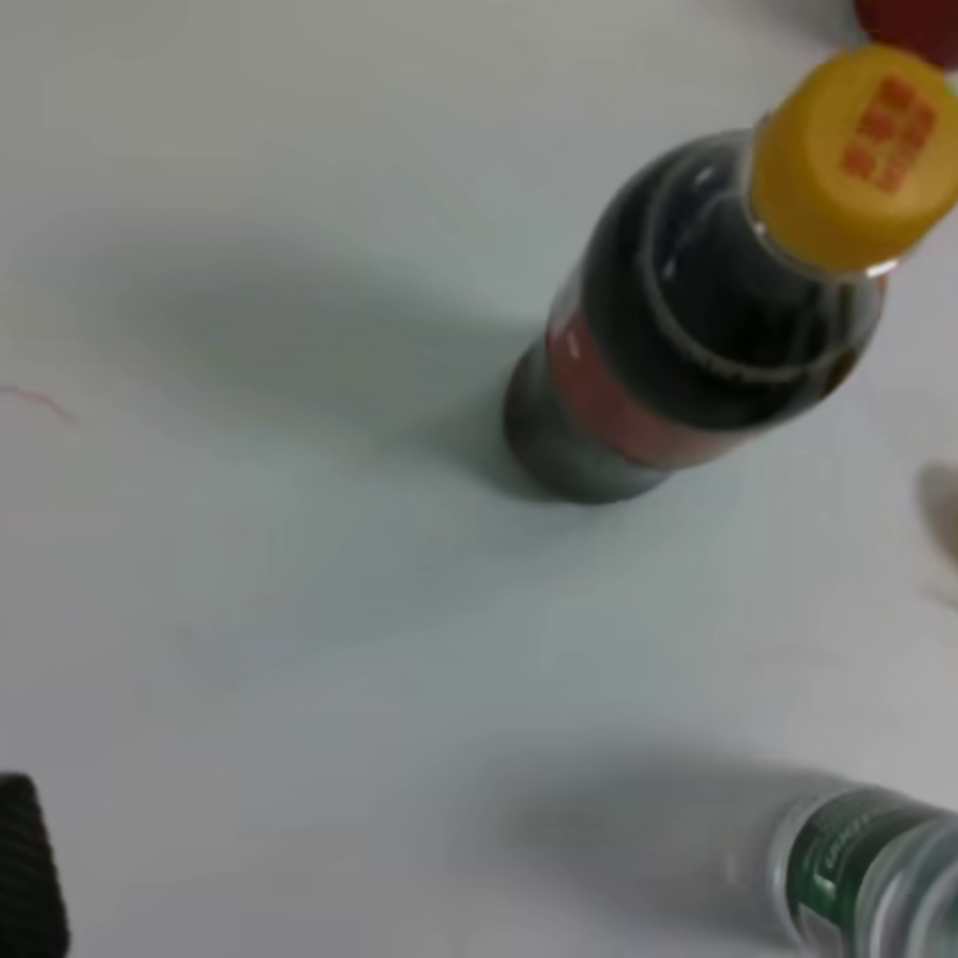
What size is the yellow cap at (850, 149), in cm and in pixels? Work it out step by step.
Actual size ≈ 2.8 cm
Edges: (795, 93), (930, 229)
Size in pixels = √((930 − 795)² + (229 − 93)²) = 192 px
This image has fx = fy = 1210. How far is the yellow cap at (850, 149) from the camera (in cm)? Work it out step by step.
Distance from the camera = focal length × actual size / size in pixels = 1210 × 2.8 / 192 = 17.6 cm
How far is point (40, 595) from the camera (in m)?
0.38
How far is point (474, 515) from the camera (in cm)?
40.3
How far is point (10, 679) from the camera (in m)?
0.38
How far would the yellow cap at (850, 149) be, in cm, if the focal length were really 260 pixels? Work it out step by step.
Distance from the camera = focal length × actual size / size in pixels = 260 × 2.8 / 192 = 3.8 cm
